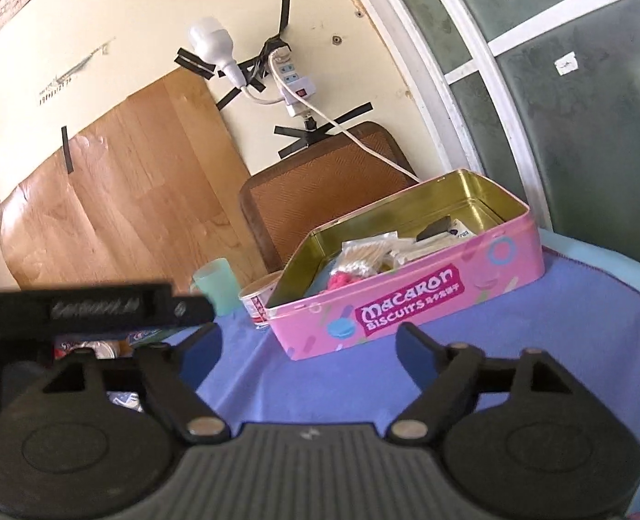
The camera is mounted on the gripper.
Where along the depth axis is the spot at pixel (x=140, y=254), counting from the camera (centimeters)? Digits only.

75.0

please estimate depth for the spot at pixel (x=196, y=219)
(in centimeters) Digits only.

74.1

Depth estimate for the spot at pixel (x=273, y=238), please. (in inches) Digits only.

28.8

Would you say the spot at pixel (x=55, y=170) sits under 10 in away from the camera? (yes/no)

no

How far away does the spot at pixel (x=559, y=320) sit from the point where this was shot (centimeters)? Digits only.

23.5

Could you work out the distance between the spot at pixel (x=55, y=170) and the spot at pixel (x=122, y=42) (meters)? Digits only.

0.369

